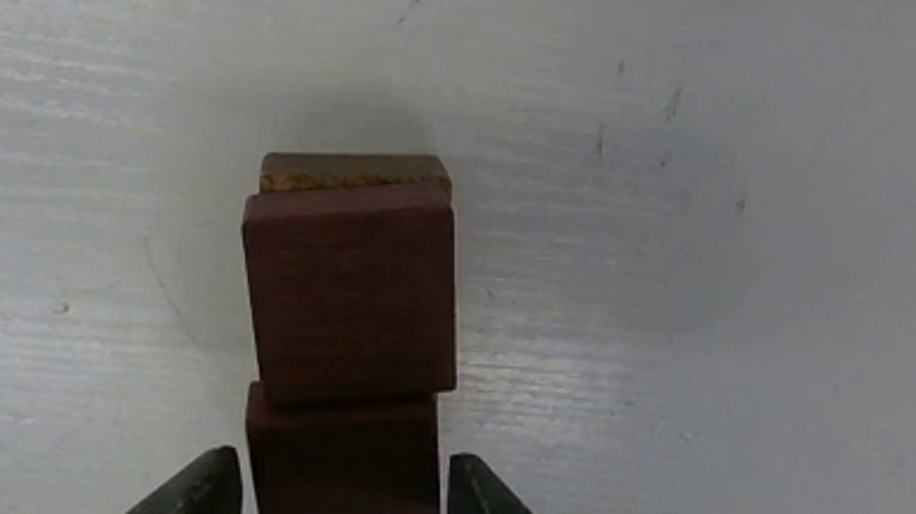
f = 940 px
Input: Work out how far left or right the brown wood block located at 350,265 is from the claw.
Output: 0.1 inches right.
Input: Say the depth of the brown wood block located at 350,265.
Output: 5.2 inches or so.
